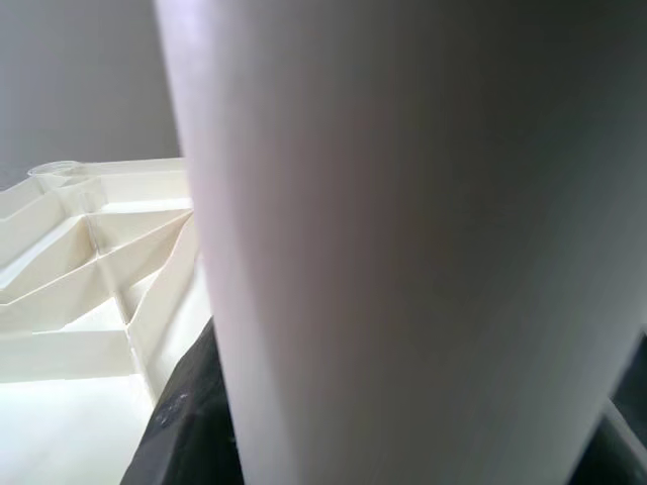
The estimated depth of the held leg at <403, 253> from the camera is 5.0 centimetres.
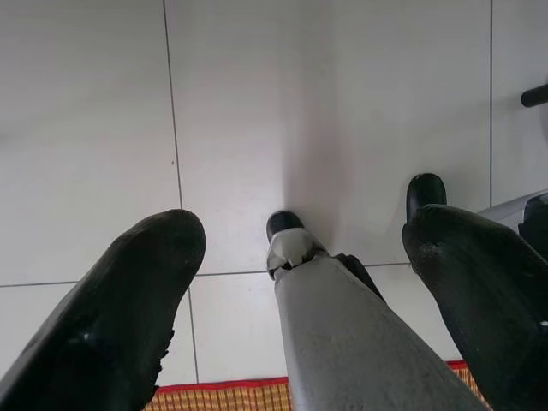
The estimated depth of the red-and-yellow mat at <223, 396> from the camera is 68.6 centimetres.
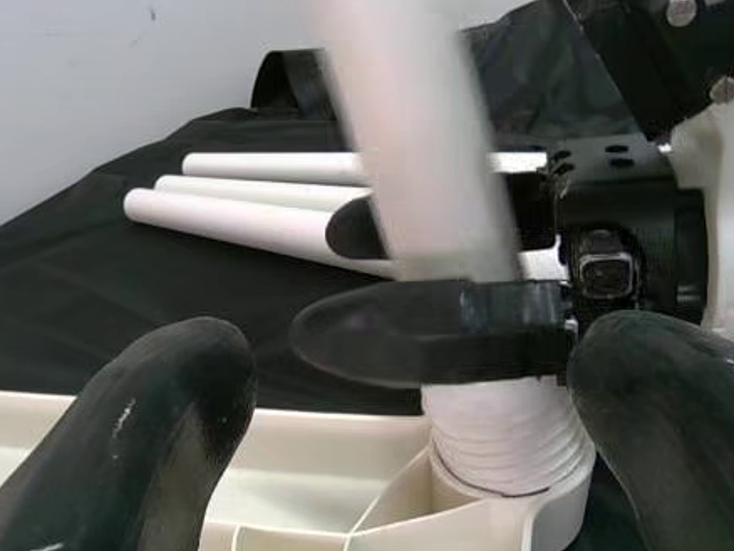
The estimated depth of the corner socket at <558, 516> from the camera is 22.0 centimetres.
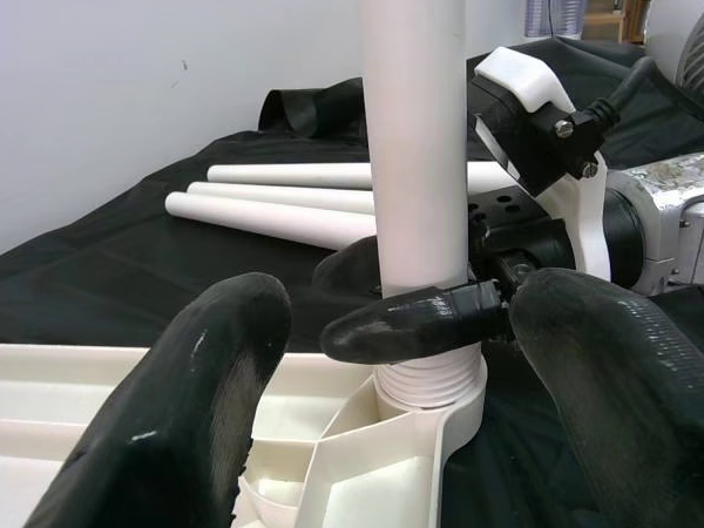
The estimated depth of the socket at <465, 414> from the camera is 22.3 centimetres.
